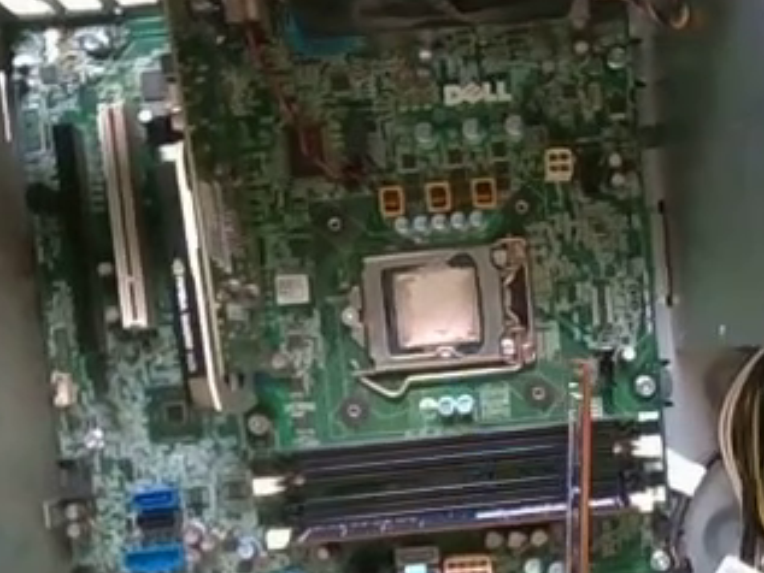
Width across the processor socket located at column 439, row 311, please.
a: 4.6 inches b: 7.0 inches c: 2.0 inches d: 3.0 inches

c

Give an estimate of the overall length of the processor socket located at column 439, row 311.
a: 2.8 inches b: 1.4 inches

a

how far away is the processor socket located at column 439, row 311 from the camera in this shot
a: 31.3 inches b: 7.1 inches c: 14.9 inches

c

